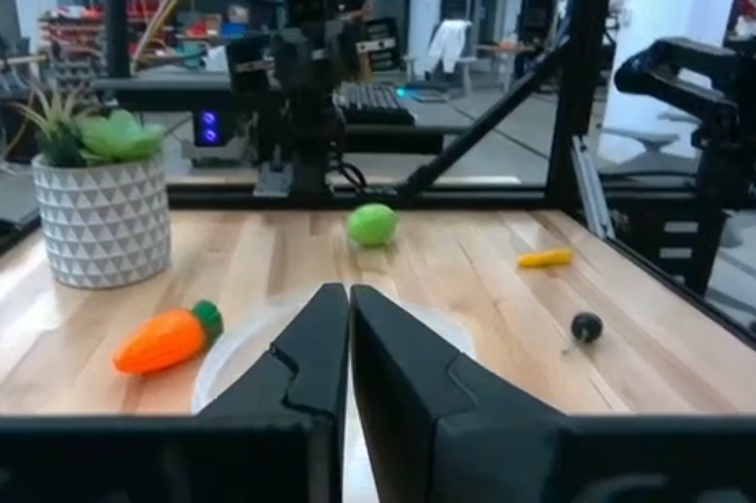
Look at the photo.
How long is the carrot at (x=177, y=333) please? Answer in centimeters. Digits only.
9.1
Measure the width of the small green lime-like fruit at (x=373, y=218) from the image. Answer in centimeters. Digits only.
6.0
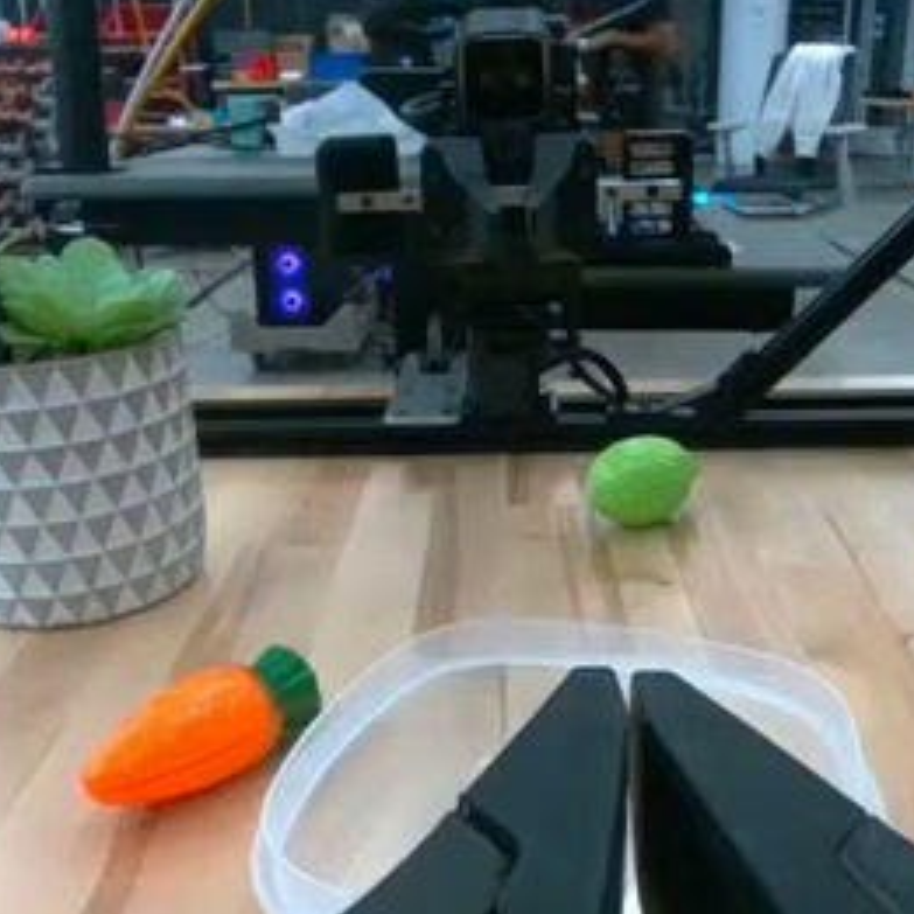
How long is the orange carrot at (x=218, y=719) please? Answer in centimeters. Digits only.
9.1
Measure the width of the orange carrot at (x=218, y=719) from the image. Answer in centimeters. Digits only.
3.9
